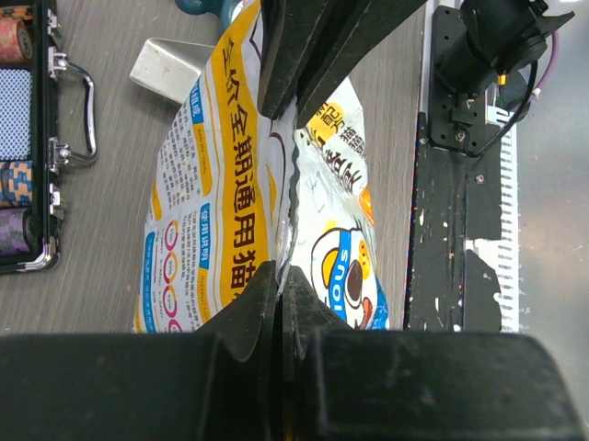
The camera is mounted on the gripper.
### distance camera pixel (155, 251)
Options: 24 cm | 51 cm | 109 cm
24 cm

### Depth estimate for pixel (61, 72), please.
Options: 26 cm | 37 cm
37 cm

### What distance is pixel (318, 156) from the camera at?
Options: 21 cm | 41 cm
21 cm

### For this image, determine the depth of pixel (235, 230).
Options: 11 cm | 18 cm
18 cm

